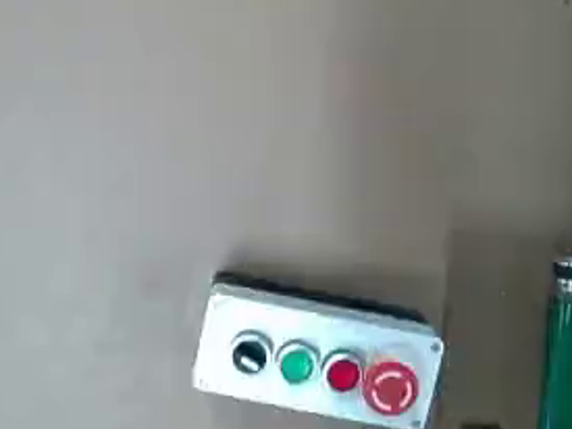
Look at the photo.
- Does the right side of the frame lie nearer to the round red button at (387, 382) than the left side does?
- yes
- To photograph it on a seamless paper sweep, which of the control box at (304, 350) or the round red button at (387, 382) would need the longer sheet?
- the control box
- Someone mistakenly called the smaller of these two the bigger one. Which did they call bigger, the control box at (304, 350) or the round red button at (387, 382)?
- the round red button
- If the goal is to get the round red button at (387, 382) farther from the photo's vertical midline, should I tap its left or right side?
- left
